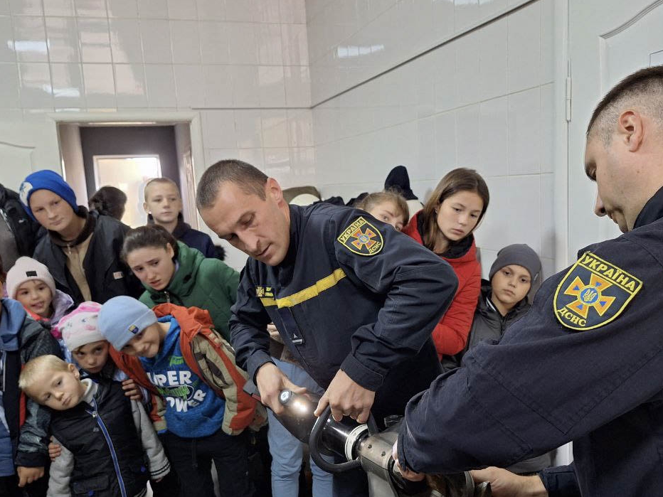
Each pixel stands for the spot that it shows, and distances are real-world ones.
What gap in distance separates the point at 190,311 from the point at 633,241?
1.83 m

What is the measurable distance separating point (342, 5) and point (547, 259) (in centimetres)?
272

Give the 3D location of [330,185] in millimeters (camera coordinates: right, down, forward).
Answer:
(-5, -545, 4568)

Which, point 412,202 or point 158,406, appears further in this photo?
point 412,202

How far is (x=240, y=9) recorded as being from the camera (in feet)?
15.1

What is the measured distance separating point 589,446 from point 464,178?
4.61 feet

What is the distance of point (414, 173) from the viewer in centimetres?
302

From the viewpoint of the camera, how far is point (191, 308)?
222 cm

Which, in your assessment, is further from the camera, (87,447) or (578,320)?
(87,447)

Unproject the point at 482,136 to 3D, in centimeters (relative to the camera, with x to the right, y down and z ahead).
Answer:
(69, -51, 238)

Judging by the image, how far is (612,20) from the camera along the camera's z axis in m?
1.70

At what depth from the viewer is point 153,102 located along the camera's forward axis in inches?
176

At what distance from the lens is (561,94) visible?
6.26ft

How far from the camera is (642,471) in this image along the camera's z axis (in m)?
0.71

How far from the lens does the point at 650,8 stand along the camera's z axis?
158cm

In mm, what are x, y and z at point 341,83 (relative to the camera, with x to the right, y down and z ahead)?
(78, -1267, 4084)

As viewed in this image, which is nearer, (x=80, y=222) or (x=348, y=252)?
(x=348, y=252)

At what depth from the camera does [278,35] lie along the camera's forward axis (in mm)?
4724

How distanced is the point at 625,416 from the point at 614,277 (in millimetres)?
230

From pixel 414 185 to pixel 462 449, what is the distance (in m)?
2.40

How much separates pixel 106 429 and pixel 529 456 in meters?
1.77

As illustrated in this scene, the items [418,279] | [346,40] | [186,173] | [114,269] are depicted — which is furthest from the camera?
[186,173]

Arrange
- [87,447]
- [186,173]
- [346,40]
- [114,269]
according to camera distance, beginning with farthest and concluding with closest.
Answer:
[186,173]
[346,40]
[114,269]
[87,447]
